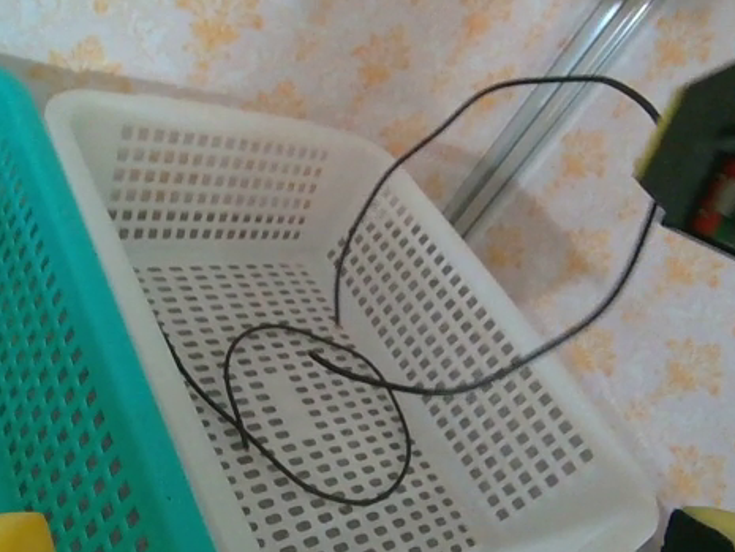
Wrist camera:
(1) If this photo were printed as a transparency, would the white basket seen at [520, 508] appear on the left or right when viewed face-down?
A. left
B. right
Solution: A.
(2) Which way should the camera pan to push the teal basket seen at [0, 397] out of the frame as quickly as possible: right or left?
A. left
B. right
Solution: B.
